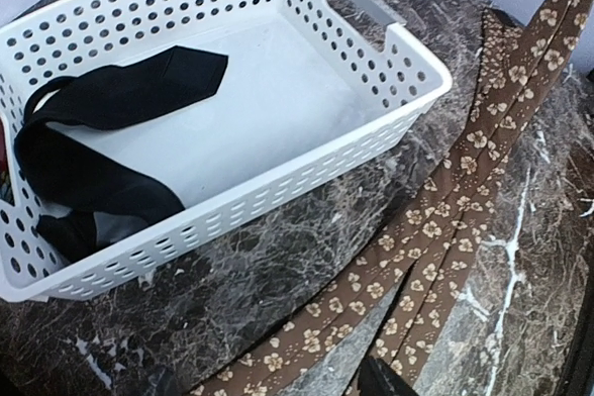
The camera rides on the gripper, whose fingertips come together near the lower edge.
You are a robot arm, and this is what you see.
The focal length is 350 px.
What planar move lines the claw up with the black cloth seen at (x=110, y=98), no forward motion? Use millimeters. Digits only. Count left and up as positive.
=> [+125, +56]
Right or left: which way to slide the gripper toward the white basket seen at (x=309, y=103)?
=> right
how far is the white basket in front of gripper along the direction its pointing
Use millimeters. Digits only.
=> 222
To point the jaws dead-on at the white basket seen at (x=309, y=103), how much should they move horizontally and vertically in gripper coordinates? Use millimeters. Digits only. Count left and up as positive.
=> [-35, +44]
